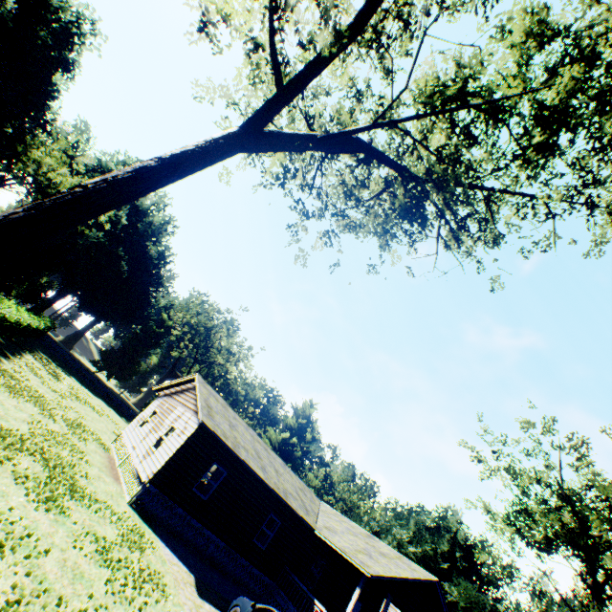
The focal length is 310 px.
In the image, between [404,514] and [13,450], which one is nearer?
[13,450]

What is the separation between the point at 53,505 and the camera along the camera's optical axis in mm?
8617

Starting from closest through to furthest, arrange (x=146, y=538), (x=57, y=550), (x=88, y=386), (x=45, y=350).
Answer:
(x=57, y=550) < (x=146, y=538) < (x=45, y=350) < (x=88, y=386)

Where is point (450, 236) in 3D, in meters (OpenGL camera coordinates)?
(5.96, 2.85, -12.59)

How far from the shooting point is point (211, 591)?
12.8m

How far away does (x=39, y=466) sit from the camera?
1023 cm

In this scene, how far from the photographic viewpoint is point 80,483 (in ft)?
38.1

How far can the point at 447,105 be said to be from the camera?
10.2 m

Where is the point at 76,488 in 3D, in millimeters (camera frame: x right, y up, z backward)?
(-8174, -6502, -10922)

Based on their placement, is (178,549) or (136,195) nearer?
(136,195)

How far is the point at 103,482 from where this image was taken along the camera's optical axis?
13.8 meters

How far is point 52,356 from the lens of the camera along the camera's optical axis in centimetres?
3844

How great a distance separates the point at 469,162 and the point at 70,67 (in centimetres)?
7452

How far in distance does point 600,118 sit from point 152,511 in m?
25.1

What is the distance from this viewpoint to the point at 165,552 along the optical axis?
41.0 ft

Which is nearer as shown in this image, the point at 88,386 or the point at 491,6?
the point at 491,6

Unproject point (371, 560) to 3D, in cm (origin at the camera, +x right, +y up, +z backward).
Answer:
(351, -1364, -1638)

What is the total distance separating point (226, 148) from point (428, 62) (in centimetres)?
810

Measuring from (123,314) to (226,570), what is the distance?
181 feet

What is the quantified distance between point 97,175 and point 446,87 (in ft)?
234

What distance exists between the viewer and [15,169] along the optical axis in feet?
116

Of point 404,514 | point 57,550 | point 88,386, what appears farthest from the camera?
point 404,514

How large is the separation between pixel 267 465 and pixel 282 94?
19285 mm
